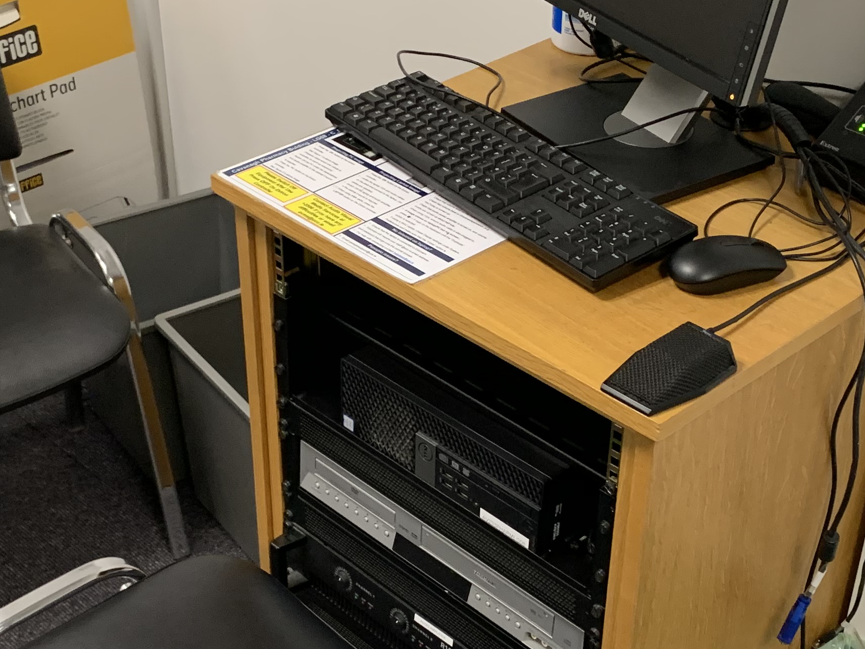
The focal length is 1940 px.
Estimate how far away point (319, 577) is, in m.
2.033
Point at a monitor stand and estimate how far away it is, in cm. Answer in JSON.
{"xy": [643, 142], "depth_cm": 179.8}
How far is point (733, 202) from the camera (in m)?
1.746
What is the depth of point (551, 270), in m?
1.646
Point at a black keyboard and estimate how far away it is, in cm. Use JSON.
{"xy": [513, 181], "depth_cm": 171.2}
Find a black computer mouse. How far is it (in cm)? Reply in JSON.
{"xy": [724, 263], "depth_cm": 160.2}
